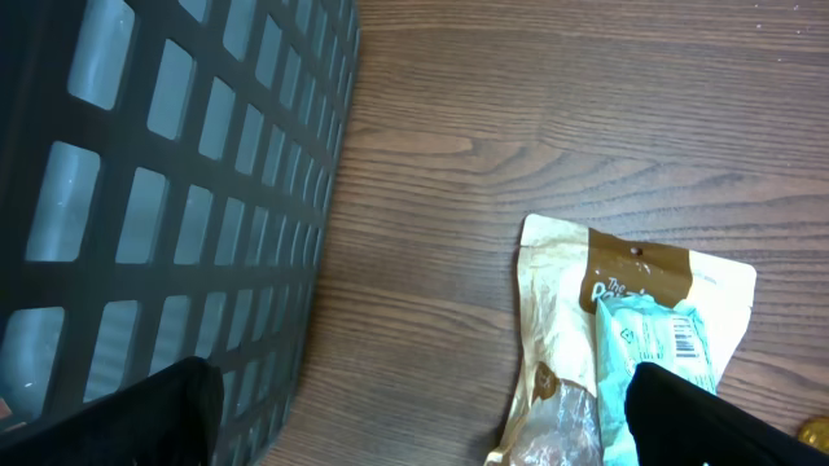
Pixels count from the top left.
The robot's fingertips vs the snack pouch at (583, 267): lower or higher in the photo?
lower

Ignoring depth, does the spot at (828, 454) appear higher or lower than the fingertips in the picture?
lower

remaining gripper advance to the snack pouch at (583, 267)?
approximately 16.5 centimetres

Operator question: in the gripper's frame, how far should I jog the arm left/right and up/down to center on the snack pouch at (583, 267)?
right by 10.9 centimetres; down by 6.7 centimetres

